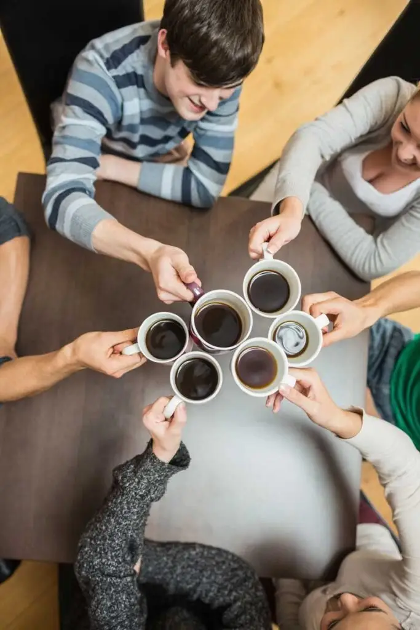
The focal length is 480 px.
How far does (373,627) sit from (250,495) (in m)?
0.30

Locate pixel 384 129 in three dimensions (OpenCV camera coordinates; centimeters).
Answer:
(42, -45, 118)

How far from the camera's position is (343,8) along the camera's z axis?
2.10m

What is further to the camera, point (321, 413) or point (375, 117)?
point (375, 117)

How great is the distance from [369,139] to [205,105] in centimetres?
47

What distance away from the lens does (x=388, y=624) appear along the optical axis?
0.84 m

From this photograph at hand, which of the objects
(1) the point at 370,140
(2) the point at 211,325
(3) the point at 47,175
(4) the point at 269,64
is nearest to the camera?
(2) the point at 211,325

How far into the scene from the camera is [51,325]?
99 cm

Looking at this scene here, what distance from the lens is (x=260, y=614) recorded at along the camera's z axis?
965 mm

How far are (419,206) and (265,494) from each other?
720 mm

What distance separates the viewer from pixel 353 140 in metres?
1.17

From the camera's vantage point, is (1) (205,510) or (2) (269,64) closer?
(1) (205,510)

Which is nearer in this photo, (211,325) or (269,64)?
(211,325)

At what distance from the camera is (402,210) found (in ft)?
3.92

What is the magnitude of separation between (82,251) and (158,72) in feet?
1.32

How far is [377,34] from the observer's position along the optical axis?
2.10 m

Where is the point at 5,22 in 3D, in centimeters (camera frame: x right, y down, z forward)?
(-42, -60, 99)

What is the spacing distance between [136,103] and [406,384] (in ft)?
3.18

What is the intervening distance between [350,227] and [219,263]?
0.30 m

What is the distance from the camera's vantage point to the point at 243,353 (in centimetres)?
81

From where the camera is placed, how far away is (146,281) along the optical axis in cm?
102

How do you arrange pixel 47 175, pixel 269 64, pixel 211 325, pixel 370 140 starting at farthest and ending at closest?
pixel 269 64 → pixel 370 140 → pixel 47 175 → pixel 211 325

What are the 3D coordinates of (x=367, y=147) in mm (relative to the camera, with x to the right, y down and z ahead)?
(396, -421, 1215)
